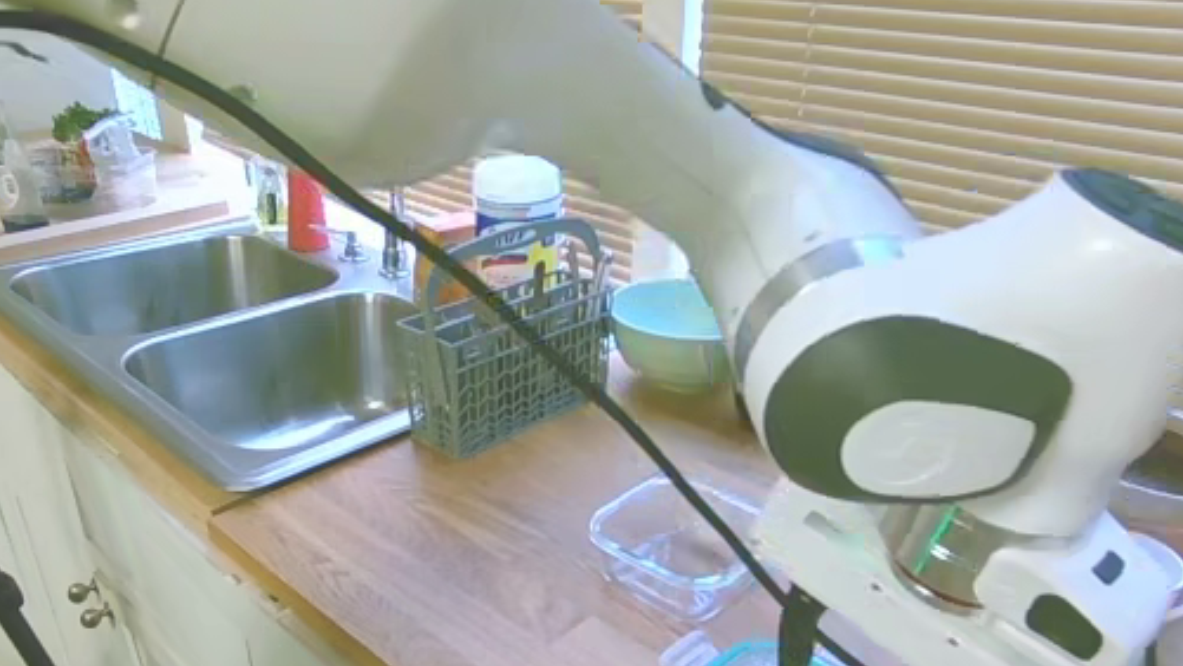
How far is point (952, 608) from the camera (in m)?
0.426
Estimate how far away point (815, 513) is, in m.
0.482
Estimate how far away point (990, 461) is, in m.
0.329
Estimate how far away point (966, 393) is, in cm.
30.7
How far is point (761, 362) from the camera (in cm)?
33.9
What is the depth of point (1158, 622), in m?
0.384
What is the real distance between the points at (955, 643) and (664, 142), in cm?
27.3
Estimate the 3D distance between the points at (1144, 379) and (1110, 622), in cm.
10.8
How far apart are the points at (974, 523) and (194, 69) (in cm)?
33.0
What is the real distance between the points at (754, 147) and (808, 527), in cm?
20.1
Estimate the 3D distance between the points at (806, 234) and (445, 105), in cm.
16.8
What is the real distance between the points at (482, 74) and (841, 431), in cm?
16.9
